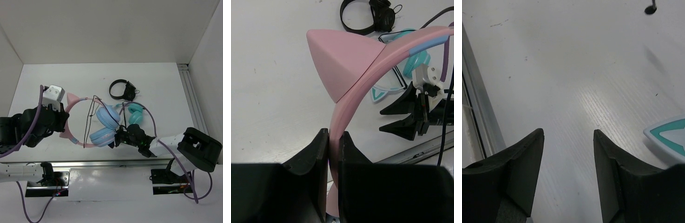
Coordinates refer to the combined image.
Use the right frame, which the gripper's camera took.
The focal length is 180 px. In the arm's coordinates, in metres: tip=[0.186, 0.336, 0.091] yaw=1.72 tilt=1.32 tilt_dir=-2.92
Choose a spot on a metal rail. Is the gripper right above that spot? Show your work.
Metal rail: at (463, 79)
Spot straight below the gripper: (587, 151)
Error right in the picture ≈ -0.233 m
Error up in the picture ≈ 0.147 m
Picture right, in the arm's axes = (cos(yaw), sin(yaw)) = (cos(1.72), sin(1.72)) = (-0.149, 0.989)
Picture up, in the arm's axes = (-sin(yaw), cos(yaw)) = (-0.989, -0.149)
Move = error right × picture right + error up × picture up = -0.233 × (-0.149, 0.989) + 0.147 × (-0.989, -0.149) = (-0.111, -0.252) m
Target = tip + move = (0.186, 0.336) + (-0.111, -0.252) = (0.075, 0.084) m
Length of the move = √((-0.111)² + (-0.252)²) = 0.275 m
Lined up (within 0.02 m)? 0.275 ≥ 0.02, so no
